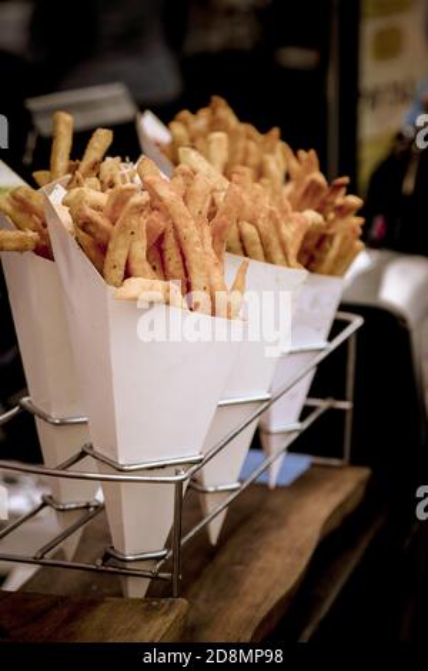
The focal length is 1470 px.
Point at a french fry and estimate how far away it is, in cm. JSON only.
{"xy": [201, 222], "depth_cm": 87.3}
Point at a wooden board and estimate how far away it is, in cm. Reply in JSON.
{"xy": [241, 556], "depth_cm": 101.8}
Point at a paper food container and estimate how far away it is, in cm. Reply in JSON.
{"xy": [141, 387], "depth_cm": 85.2}
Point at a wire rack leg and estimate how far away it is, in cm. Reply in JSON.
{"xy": [350, 397], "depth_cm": 116.9}
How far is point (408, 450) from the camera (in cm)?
123.2
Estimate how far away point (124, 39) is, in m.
1.466
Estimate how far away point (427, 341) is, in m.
1.253
